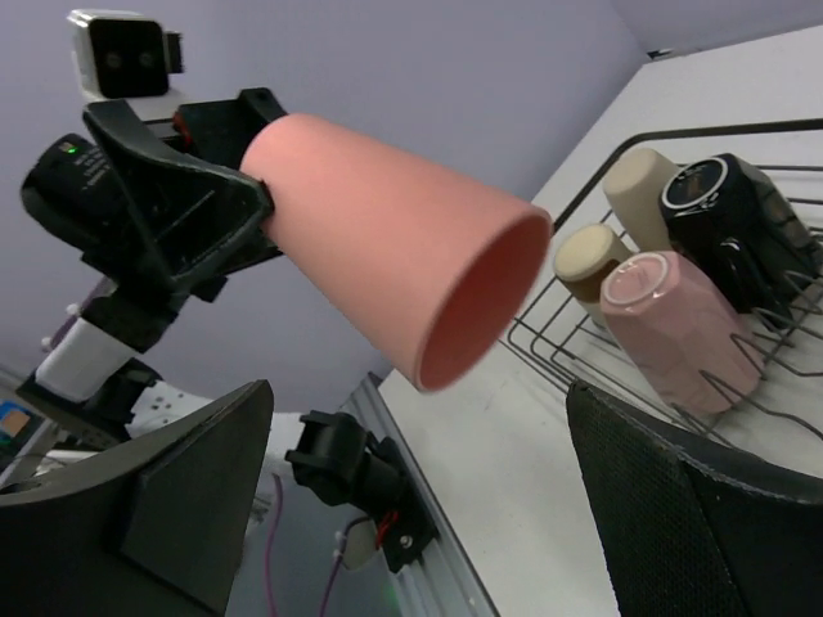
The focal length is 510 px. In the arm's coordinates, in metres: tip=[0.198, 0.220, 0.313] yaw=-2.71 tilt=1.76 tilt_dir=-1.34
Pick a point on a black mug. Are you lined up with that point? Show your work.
Black mug: pixel (729, 219)
Where the gripper would land if it went straight down: below the image
Offset right in the image ~ 0.119 m
Offset up in the image ~ 0.206 m
Image right, in the arm's axes = (cos(yaw), sin(yaw)) = (cos(-2.71), sin(-2.71)) = (-0.908, -0.418)
Image up, in the arm's axes = (-sin(yaw), cos(yaw)) = (0.418, -0.908)
Move = offset right * image right + offset up * image up = 0.119 * (-0.908, -0.418) + 0.206 * (0.418, -0.908) = (-0.022, -0.237) m
Goal = tip + move = (0.198, 0.220) + (-0.022, -0.237) = (0.176, -0.017) m
Length of the move = sqrt((-0.022)**2 + (-0.237)**2) = 0.238 m
Lined up (within 0.02 m)? 0.238 >= 0.02, so no
